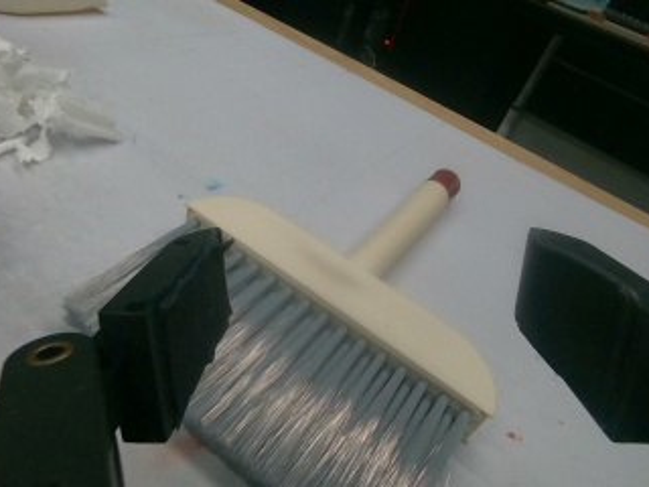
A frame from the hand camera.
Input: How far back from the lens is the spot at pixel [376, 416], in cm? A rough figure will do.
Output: 16
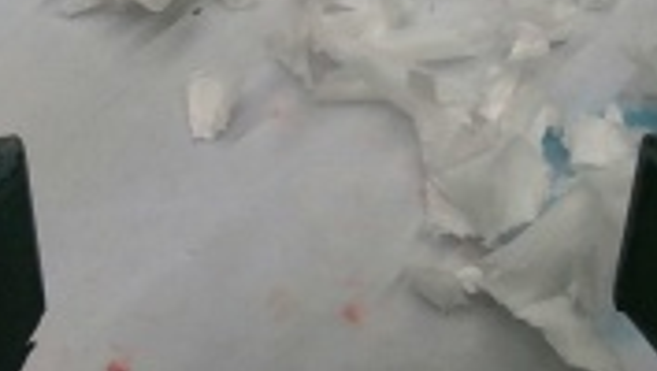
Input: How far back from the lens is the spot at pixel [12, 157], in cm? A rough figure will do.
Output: 10
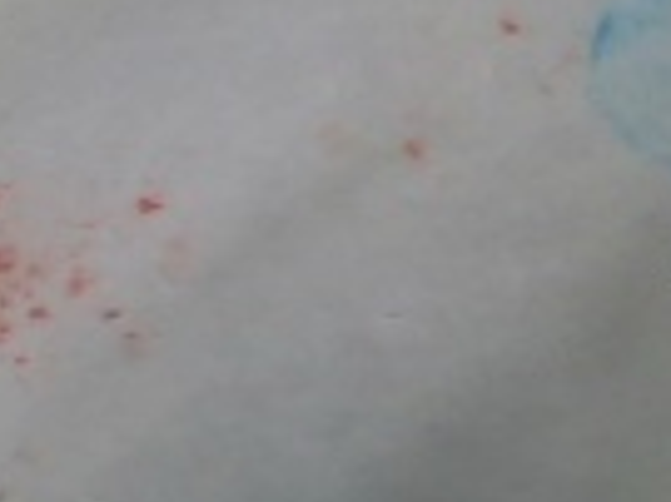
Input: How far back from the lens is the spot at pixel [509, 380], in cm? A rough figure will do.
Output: 15
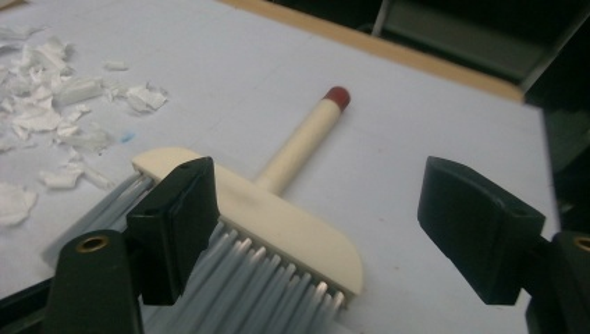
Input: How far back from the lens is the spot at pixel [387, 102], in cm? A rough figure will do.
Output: 32
